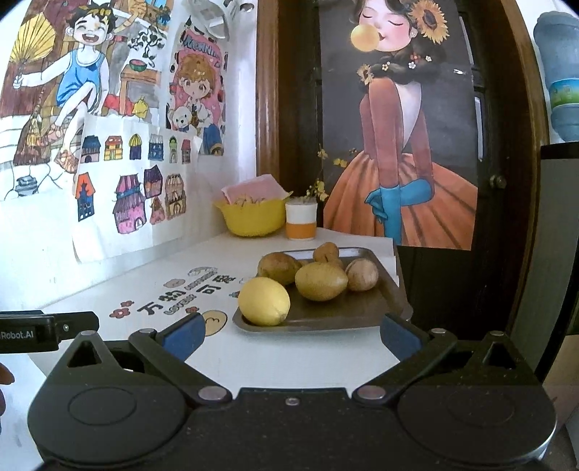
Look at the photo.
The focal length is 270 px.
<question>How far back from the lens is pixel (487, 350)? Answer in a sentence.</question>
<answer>The picture puts pixel (487, 350) at a depth of 2.6 inches.</answer>
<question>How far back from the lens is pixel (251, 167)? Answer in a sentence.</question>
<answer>The picture puts pixel (251, 167) at a depth of 33.2 inches.</answer>
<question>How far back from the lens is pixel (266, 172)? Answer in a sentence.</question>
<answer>The picture puts pixel (266, 172) at a depth of 32.4 inches.</answer>
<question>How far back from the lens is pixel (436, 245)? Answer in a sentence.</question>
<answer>The picture puts pixel (436, 245) at a depth of 36.3 inches.</answer>
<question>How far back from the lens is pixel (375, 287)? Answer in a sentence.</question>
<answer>The picture puts pixel (375, 287) at a depth of 15.0 inches.</answer>
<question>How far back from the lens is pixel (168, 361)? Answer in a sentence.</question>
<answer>The picture puts pixel (168, 361) at a depth of 2.6 inches.</answer>
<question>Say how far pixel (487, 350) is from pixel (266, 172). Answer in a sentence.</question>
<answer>The distance from pixel (487, 350) to pixel (266, 172) is 32.3 inches.</answer>
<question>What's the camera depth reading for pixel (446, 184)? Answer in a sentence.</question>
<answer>Pixel (446, 184) is at a depth of 33.5 inches.</answer>
